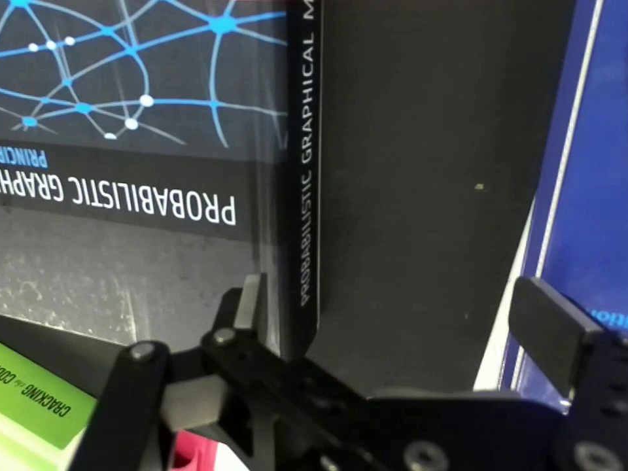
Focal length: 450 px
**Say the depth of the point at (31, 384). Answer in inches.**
12.3

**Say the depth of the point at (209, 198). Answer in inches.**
6.3

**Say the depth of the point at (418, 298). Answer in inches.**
8.2

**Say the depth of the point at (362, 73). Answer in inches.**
6.9

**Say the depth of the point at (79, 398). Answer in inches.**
12.5

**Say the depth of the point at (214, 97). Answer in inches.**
5.7

